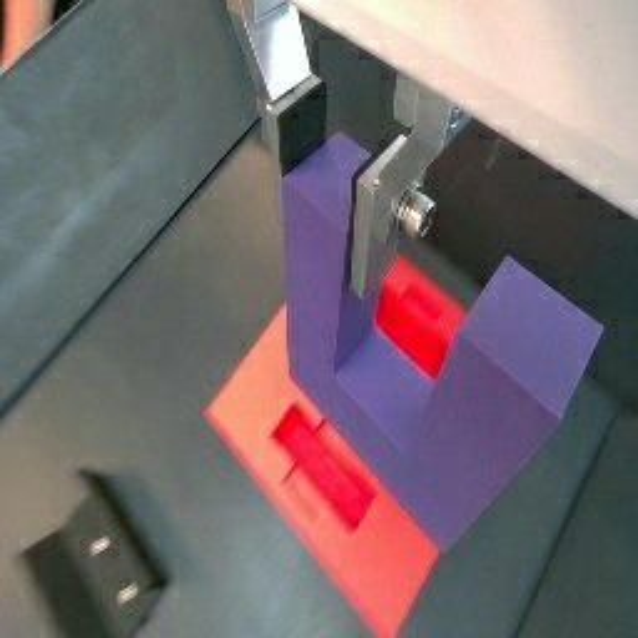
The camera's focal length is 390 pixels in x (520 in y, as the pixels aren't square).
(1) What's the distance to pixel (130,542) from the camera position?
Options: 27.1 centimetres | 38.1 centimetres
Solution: 38.1 centimetres
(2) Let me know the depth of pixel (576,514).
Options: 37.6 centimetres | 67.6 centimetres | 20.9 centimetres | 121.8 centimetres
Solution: 37.6 centimetres
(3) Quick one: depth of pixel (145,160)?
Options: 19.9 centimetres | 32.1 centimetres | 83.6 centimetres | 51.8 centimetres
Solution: 51.8 centimetres
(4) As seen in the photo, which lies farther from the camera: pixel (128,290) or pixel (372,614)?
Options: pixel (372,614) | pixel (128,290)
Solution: pixel (128,290)
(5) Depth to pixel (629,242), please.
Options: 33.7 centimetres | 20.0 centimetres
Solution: 33.7 centimetres
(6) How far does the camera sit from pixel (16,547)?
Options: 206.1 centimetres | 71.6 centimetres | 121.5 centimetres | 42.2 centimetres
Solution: 42.2 centimetres
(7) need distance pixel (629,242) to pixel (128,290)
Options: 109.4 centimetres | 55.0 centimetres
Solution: 55.0 centimetres
